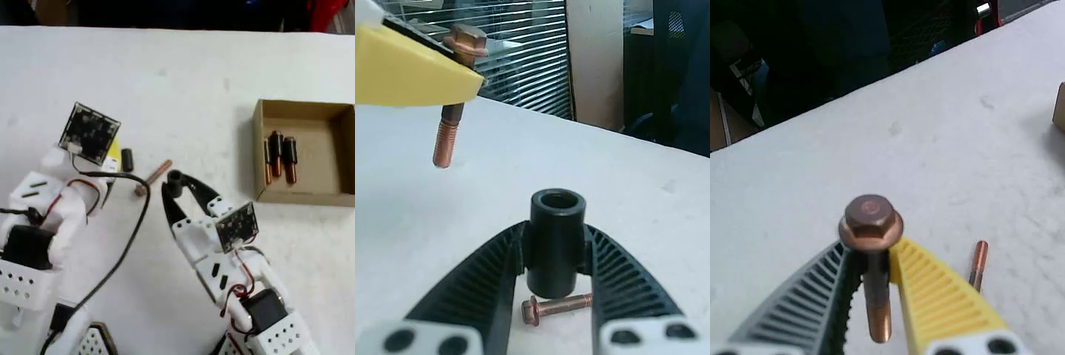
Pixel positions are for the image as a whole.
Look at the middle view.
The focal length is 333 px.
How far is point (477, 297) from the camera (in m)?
0.089
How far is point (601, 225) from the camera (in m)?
0.333
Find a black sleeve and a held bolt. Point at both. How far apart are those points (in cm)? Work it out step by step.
Black sleeve: at (557, 240), depth: about 11.9 cm
Held bolt: at (446, 142), depth: about 17.4 cm
Offset across the image: about 7.2 cm
Depth offset = 17.4 - 11.9 = 5.5 cm
Total distance = sqrt(offset across the image^2 + depth offset^2) = sqrt(7.2^2 + 5.5^2) = 9.1 cm
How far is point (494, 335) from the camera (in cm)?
8.3
